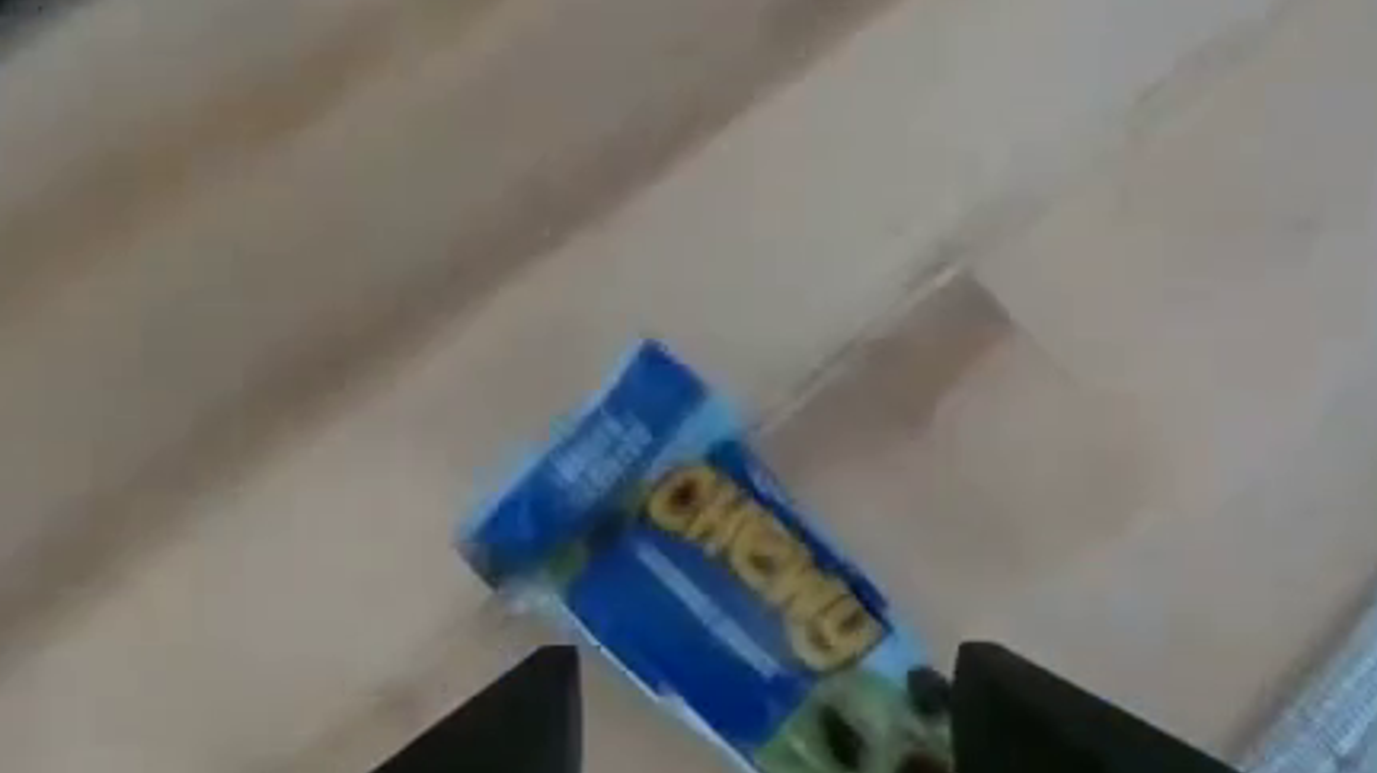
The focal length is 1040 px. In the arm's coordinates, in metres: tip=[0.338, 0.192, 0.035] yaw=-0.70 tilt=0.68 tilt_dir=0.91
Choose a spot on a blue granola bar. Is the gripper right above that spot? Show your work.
Blue granola bar: at (717, 608)
Spot straight below the gripper: (764, 702)
Offset right in the image ≈ -0.005 m
Offset up in the image ≈ 0.011 m
Image right, in the arm's axes = (cos(yaw), sin(yaw)) = (cos(-0.70), sin(-0.70)) = (0.765, -0.644)
Image up, in the arm's axes = (-sin(yaw), cos(yaw)) = (0.644, 0.765)
Move = offset right * image right + offset up * image up = -0.005 * (0.765, -0.644) + 0.011 * (0.644, 0.765) = (0.003, 0.012) m
Target = tip + move = (0.338, 0.192) + (0.003, 0.012) = (0.341, 0.204) m
Distance to move = sqrt(0.003^2 + 0.012^2) = 0.012 m
Lined up (within 0.02 m)? 0.012 < 0.02, so yes
